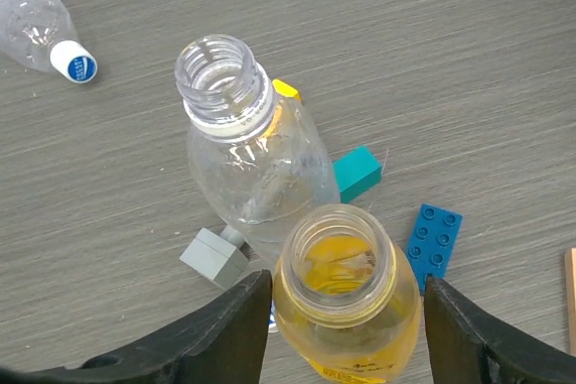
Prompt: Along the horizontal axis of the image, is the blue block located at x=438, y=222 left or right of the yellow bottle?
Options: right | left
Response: right

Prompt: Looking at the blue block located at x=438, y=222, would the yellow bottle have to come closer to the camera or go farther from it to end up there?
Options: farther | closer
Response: farther

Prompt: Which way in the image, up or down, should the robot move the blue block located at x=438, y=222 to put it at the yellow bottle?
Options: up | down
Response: down

